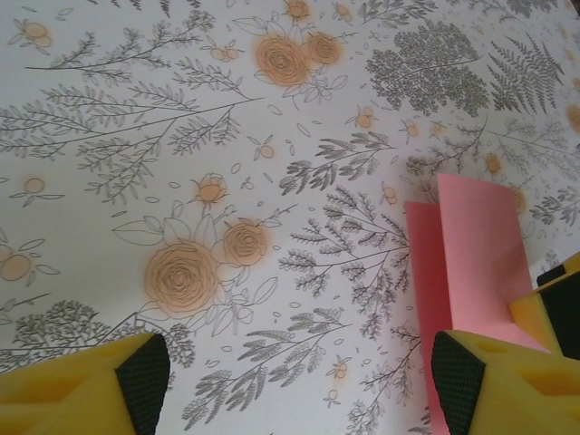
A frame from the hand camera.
In this image, the depth of the spot at column 154, row 293 is roughly 0.19 m.
The Euclidean distance from the spot at column 198, row 246 to the spot at column 248, row 337 measures 0.06 m.
Seen from the camera, the spot at column 198, row 246 lies at a depth of 0.21 m.
The spot at column 554, row 311 is at a depth of 0.19 m.
The distance of the spot at column 154, row 293 from the spot at column 160, row 344 is about 0.11 m.
Measured from the camera, the spot at column 117, row 80 is 0.21 m away.
For the spot at column 160, row 344 versus the spot at column 17, row 95, closer to the camera is the spot at column 160, row 344.
Measured from the camera, the spot at column 248, row 337 is 0.20 m away.
